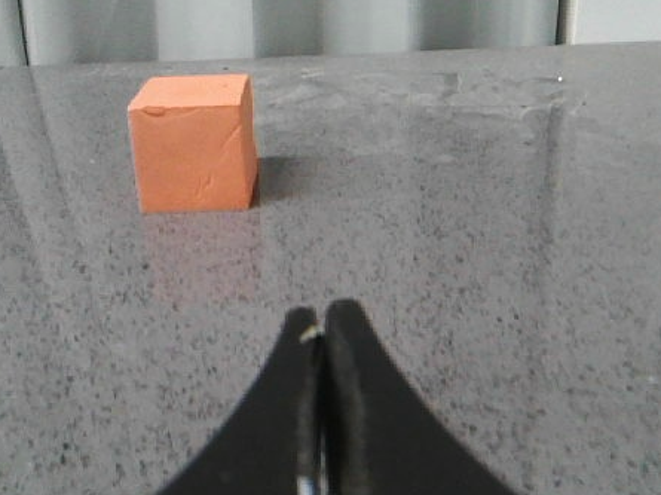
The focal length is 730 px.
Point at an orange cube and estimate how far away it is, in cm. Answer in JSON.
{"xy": [192, 121], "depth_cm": 38.5}
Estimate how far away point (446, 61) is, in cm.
68.9
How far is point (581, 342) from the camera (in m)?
0.281
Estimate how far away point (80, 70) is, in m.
0.714
